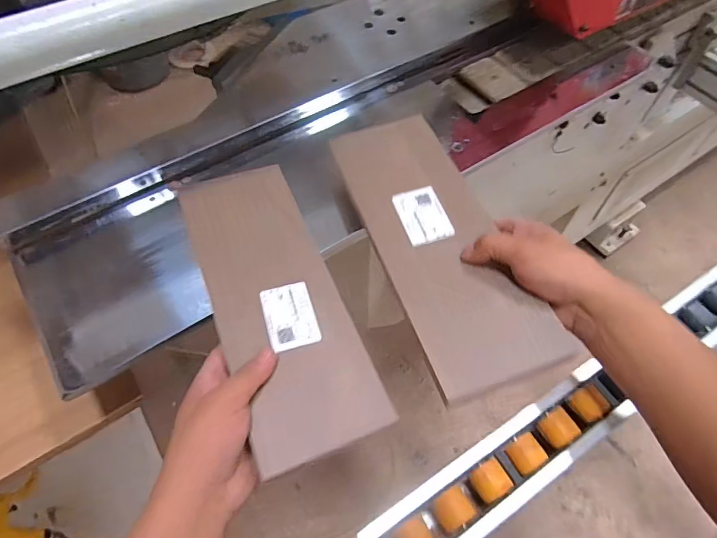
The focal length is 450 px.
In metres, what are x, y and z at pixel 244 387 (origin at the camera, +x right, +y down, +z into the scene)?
(-0.083, 0.087, 0.338)

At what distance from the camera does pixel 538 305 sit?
0.349 meters

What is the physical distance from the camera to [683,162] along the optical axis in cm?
150.5

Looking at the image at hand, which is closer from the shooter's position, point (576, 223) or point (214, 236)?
point (214, 236)

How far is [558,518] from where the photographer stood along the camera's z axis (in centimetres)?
118.7

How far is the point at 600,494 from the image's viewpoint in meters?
1.186

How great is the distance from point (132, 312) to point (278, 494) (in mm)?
811

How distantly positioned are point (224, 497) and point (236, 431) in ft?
0.137

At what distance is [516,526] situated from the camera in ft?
3.862

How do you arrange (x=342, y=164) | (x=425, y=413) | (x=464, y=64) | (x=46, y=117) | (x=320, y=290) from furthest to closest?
(x=46, y=117) → (x=425, y=413) → (x=464, y=64) → (x=342, y=164) → (x=320, y=290)

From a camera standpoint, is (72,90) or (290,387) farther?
(72,90)

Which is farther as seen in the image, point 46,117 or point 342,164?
point 46,117

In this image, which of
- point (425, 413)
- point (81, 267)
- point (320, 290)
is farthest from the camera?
point (425, 413)

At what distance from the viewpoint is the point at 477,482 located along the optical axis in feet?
1.183

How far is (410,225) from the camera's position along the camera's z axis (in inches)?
16.05

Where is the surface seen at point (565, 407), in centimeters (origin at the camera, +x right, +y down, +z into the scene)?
(18.0, 12.1, 39.0)

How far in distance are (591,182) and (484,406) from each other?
657 mm

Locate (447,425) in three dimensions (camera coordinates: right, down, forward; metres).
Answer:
(0.249, 0.436, 1.257)

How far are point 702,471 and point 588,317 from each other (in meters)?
0.118

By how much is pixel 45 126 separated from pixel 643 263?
2326mm

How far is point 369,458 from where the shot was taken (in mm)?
1222

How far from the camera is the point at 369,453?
4.022 feet

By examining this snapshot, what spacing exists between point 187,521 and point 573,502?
1.224 meters
